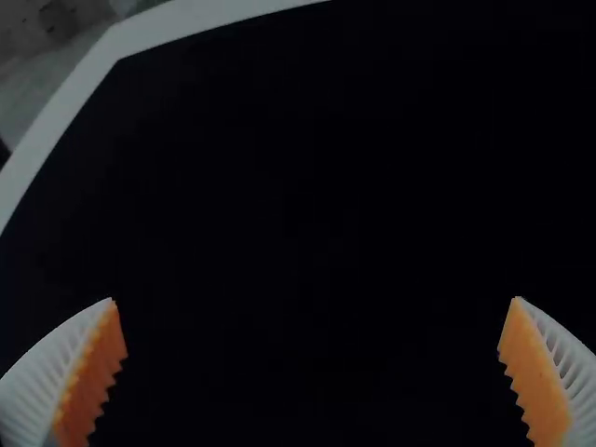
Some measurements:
> What distance is pixel 112,79 from the camera at?
Around 76 cm
> depth from camera for pixel 100,22
Around 420 cm
> Can you tell how far pixel 499,327 is from the camera?
Around 29 cm
> Give the depth of pixel 233,25 relative to the camera.
Around 70 cm
> Tell me how far into the scene pixel 78,95 sits, measured from the camera.
Around 82 cm
